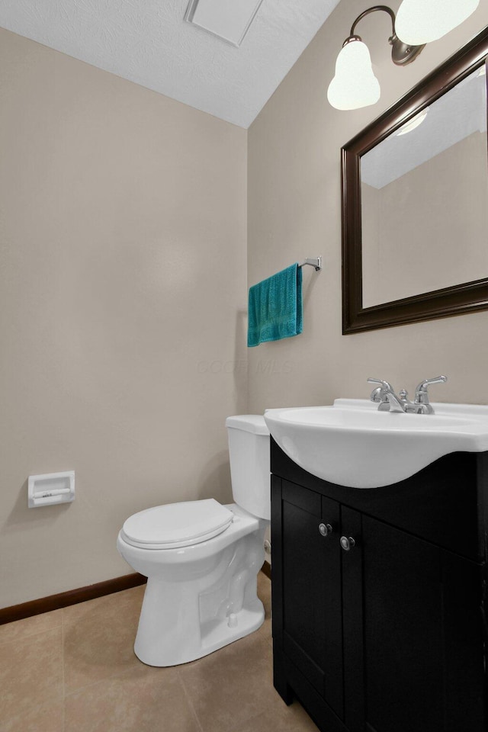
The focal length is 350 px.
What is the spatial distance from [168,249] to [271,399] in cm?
96

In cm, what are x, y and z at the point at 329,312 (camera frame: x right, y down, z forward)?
(35, -22, 145)

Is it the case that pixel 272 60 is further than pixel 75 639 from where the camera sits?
Yes

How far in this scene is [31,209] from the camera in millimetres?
1556

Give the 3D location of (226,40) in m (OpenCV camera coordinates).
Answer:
(-0.08, -1.47, 1.58)

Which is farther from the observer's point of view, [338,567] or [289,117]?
[289,117]

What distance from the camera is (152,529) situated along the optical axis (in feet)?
4.10

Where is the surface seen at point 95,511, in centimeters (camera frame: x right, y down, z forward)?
(-69, 68, 163)

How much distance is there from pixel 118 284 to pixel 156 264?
0.73ft

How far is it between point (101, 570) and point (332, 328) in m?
1.53

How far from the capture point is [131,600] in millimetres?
1592

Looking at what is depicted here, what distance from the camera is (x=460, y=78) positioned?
3.24ft

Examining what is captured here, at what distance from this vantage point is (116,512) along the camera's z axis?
1.67 meters

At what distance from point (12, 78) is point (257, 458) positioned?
1973 millimetres

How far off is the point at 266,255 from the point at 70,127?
110 centimetres

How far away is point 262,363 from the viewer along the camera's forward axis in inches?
75.0

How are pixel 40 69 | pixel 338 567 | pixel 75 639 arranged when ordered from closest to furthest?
pixel 338 567 < pixel 75 639 < pixel 40 69

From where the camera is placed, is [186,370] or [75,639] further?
[186,370]

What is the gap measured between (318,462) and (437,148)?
1.01m

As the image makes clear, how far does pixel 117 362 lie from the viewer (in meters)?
1.71

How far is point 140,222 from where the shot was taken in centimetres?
179

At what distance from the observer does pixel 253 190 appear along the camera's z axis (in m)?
2.04

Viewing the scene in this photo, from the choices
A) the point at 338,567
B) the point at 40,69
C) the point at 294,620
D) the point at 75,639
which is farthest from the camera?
the point at 40,69
